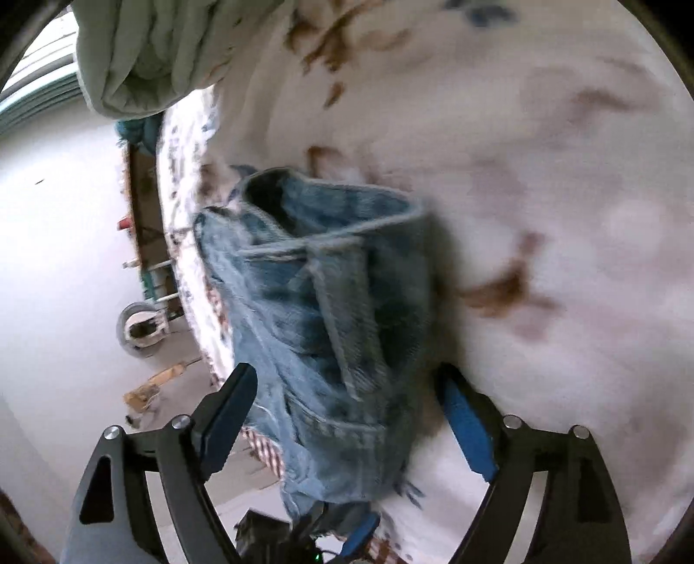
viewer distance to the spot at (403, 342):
95 millimetres
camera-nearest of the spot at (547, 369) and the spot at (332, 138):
the spot at (547, 369)
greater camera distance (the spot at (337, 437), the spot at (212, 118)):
the spot at (212, 118)
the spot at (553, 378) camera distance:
71 millimetres
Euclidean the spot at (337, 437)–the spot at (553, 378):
93 millimetres
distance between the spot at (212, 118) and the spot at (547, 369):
382 millimetres
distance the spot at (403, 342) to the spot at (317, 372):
33 millimetres
